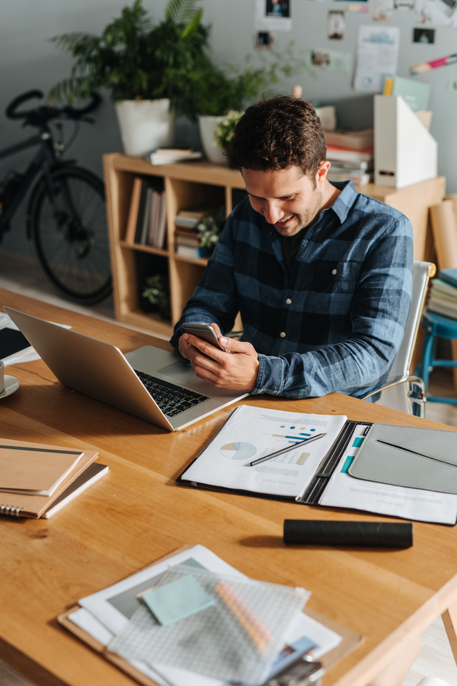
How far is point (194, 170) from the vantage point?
2828 mm

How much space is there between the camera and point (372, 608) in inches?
26.4

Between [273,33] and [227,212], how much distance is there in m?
0.84

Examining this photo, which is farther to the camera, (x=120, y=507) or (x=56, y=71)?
(x=56, y=71)

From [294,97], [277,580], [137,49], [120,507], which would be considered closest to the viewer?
[277,580]

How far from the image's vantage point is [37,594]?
27.8 inches

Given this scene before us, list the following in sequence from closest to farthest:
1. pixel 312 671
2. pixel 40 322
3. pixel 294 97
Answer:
1. pixel 312 671
2. pixel 40 322
3. pixel 294 97

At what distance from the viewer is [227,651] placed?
60 cm

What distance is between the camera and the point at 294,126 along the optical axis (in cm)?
125

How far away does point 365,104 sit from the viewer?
2.70 meters

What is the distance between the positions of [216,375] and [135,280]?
2.36m

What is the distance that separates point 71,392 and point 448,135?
1990mm

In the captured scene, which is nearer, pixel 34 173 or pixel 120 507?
pixel 120 507

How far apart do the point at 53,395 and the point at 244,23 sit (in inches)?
94.1

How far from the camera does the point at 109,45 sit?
9.45ft

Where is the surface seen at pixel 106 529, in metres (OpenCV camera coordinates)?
(-0.16, 0.24, 0.82)

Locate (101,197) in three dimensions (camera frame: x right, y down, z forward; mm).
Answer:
(-710, -816, 3525)

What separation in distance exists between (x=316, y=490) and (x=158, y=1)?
3033mm

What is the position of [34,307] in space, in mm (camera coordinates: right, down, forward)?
(-500, -91, 1623)

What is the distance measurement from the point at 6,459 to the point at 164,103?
2439mm

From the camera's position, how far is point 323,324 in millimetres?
1457

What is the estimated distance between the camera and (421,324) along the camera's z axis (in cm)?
238
